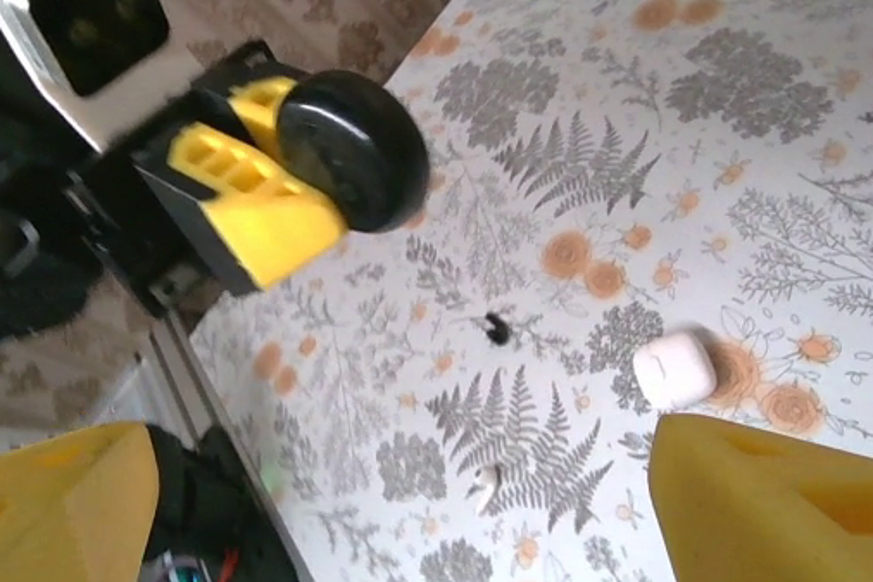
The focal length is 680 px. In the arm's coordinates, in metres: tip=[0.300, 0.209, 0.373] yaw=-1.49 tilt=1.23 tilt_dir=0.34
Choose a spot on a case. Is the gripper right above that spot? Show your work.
Case: at (675, 372)
Where the gripper would land: below the image
Offset right in the image ≈ -0.034 m
Offset up in the image ≈ 0.148 m
Image right, in the arm's axes = (cos(yaw), sin(yaw)) = (cos(-1.49), sin(-1.49)) = (0.081, -0.997)
Image up, in the arm's axes = (-sin(yaw), cos(yaw)) = (0.997, 0.081)
Move = offset right × image right + offset up × image up = -0.034 × (0.081, -0.997) + 0.148 × (0.997, 0.081) = (0.145, 0.046) m
New position = tip + move = (0.300, 0.209) + (0.145, 0.046) = (0.445, 0.255) m
Length of the move = √(0.145² + 0.046²) = 0.152 m
Lined up (within 0.02 m)? 0.152 ≥ 0.02, so no
